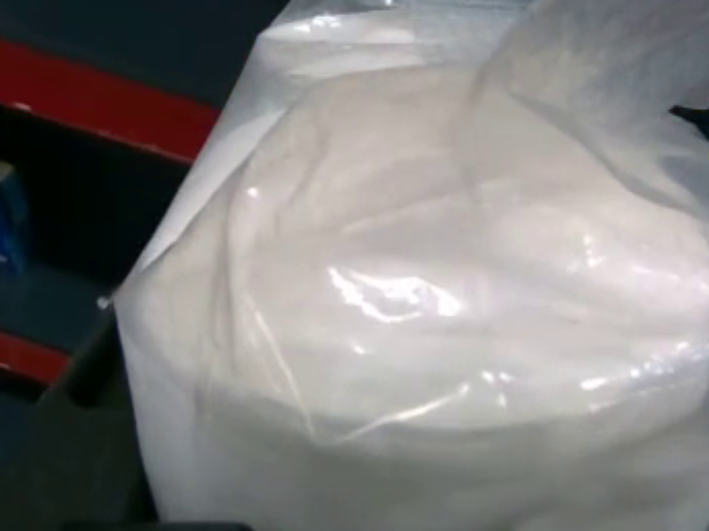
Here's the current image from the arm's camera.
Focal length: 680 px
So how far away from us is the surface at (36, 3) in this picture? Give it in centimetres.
44.2 cm.
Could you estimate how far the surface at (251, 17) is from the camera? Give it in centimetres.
47.4 cm.
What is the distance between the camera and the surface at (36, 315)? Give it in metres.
0.767 m.
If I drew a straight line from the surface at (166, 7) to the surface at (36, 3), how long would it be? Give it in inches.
3.3 in.
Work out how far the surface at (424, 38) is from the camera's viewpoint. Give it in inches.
4.5 in.
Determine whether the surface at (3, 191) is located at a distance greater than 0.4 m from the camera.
Yes.
